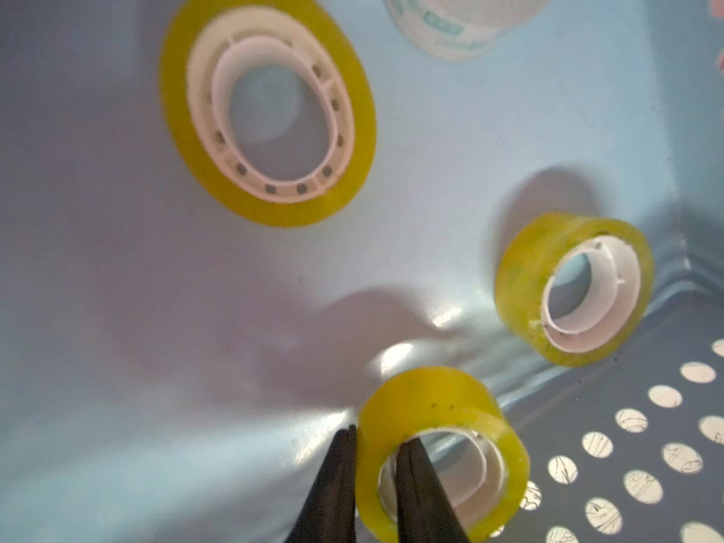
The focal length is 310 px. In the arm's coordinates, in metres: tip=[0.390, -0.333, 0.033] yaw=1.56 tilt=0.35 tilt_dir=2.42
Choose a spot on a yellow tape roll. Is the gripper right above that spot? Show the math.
Yellow tape roll: pixel (439, 399)
Going straight down, the gripper lands at: (378, 448)
Error right in the image ≈ 0.014 m
Error up in the image ≈ 0.022 m
Image right, in the arm's axes = (cos(yaw), sin(yaw)) = (cos(1.56), sin(1.56)) = (0.011, 1.000)
Image up, in the arm's axes = (-sin(yaw), cos(yaw)) = (-1.000, 0.011)
Move = error right × image right + error up × image up = 0.014 × (0.011, 1.000) + 0.022 × (-1.000, 0.011) = (-0.022, 0.014) m
Target = tip + move = (0.390, -0.333) + (-0.022, 0.014) = (0.368, -0.319) m
Length of the move = √((-0.022)² + 0.014²) = 0.026 m
Lined up (within 0.02 m)? 0.026 ≥ 0.02, so no
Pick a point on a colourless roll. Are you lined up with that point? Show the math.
Colourless roll: pixel (454, 28)
Going straight down, the gripper lands at: (378, 448)
Error right in the image ≈ 0.019 m
Error up in the image ≈ 0.107 m
Image right, in the arm's axes = (cos(yaw), sin(yaw)) = (cos(1.56), sin(1.56)) = (0.011, 1.000)
Image up, in the arm's axes = (-sin(yaw), cos(yaw)) = (-1.000, 0.011)
Move = error right × image right + error up × image up = 0.019 × (0.011, 1.000) + 0.107 × (-1.000, 0.011) = (-0.107, 0.020) m
Target = tip + move = (0.390, -0.333) + (-0.107, 0.020) = (0.283, -0.313) m
Length of the move = √((-0.107)² + 0.020²) = 0.109 m
Lined up (within 0.02 m)? 0.109 ≥ 0.02, so no
